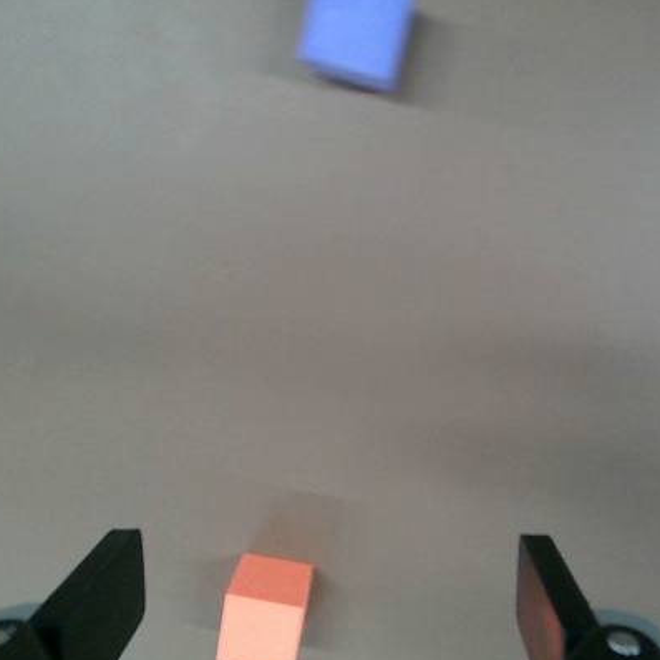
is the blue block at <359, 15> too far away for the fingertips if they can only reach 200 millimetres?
Yep
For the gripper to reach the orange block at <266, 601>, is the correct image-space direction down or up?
down
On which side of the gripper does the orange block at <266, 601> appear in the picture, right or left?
left
